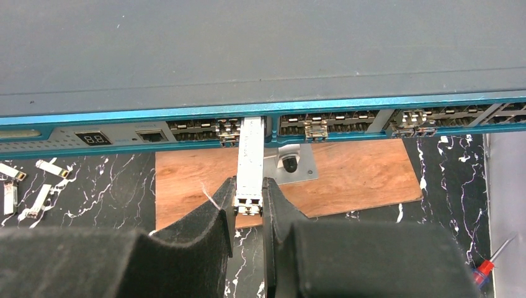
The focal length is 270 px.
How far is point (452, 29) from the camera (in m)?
0.17
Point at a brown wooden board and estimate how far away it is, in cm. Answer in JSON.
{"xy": [360, 177], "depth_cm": 45.7}
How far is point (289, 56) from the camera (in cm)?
16.2
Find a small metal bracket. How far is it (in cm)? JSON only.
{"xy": [290, 164], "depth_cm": 41.3}
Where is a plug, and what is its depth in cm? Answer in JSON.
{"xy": [251, 155], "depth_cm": 13.6}
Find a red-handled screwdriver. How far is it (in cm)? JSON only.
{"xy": [487, 268], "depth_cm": 40.1}
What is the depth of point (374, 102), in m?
0.15
